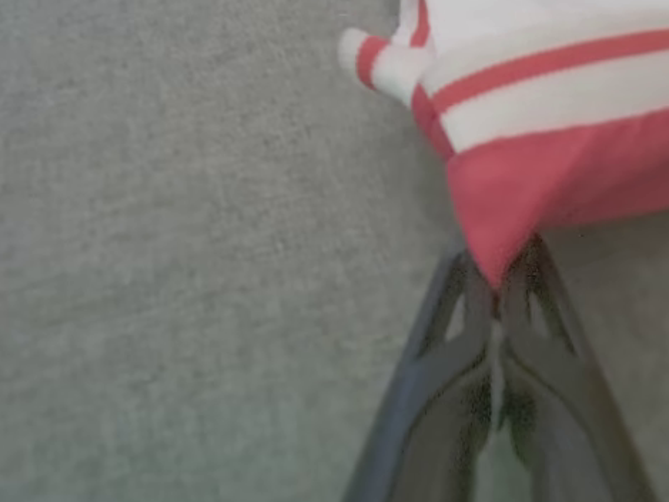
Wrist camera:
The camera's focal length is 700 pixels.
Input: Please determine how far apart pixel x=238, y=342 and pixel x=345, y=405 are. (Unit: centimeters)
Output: ~2.0 centimeters
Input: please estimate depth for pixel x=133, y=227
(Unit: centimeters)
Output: Roughly 12.9 centimeters.
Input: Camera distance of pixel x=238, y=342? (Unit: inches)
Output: I'd say 4.5 inches.
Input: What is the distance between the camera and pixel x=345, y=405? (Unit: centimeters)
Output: The depth is 10.6 centimeters.
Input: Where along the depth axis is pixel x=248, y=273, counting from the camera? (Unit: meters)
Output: Depth: 0.120 meters.
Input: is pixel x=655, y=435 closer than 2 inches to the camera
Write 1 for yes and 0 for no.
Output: 0
